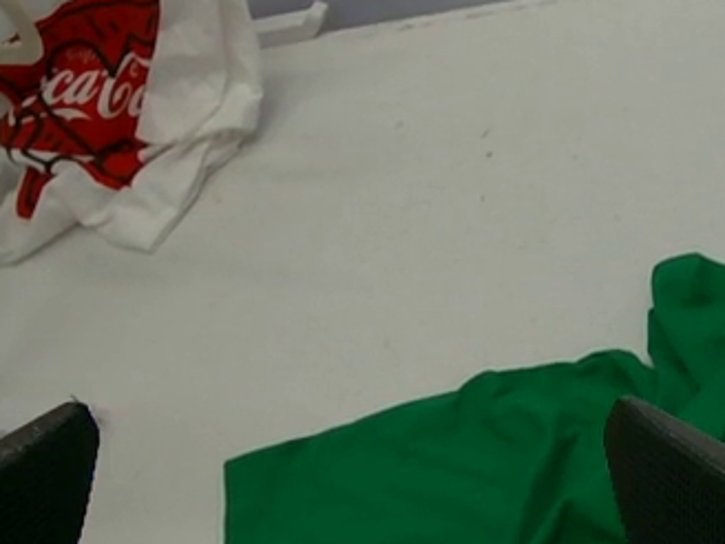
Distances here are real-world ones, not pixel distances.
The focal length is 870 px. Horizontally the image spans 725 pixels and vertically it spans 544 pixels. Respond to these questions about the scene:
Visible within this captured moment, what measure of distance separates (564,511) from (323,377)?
0.702ft

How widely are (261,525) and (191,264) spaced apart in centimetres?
28.7

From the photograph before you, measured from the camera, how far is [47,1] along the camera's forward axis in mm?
834

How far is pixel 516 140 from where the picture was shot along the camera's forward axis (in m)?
0.684

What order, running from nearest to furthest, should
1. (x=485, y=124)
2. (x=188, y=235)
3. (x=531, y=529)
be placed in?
(x=531, y=529)
(x=485, y=124)
(x=188, y=235)

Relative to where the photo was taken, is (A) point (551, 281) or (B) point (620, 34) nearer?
(A) point (551, 281)

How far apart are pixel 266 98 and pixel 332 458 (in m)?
0.461

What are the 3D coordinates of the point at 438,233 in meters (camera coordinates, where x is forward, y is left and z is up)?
(0.652, -0.057, 0.029)

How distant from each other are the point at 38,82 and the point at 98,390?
367 mm

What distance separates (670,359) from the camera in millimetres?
476

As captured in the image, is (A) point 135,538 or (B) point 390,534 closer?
(B) point 390,534

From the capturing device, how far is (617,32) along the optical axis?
718mm

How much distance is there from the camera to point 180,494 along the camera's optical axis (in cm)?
59.0

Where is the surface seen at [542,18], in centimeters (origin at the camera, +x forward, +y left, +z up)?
(77.7, -16.0, 22.5)

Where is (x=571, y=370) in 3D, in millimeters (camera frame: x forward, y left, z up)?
(513, -123, -58)

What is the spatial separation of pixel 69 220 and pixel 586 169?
515 mm

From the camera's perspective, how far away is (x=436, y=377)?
0.561 metres

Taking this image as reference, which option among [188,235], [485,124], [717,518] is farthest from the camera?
[188,235]

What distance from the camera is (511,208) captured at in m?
0.635

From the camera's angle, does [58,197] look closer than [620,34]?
No

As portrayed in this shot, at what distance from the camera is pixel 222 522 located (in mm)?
558

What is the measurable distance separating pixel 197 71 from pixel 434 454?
1.566 feet

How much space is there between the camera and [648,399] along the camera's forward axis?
0.471 metres
